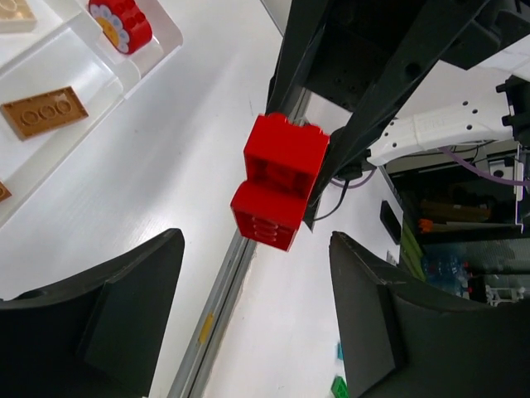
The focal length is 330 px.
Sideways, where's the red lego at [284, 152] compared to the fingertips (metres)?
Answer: right: 0.014 metres
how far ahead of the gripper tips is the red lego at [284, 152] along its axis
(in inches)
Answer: 0.7 inches
